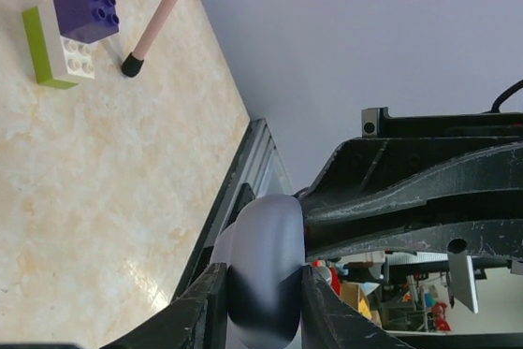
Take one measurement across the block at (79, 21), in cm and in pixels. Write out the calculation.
Real size ≈ 5.2 cm
Edges: (58, 21), (119, 21)
Apparent size = 119 - 58 = 61 px
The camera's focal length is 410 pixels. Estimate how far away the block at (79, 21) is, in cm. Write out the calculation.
Depth = focal length · real size / apparent size = 410 · 5.2 / 61 = 35.0 cm
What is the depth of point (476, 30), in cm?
68.9
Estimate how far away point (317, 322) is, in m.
0.10
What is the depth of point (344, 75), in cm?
79.1
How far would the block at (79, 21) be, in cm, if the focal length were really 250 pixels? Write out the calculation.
Depth = focal length · real size / apparent size = 250 · 5.2 / 61 = 21.3 cm
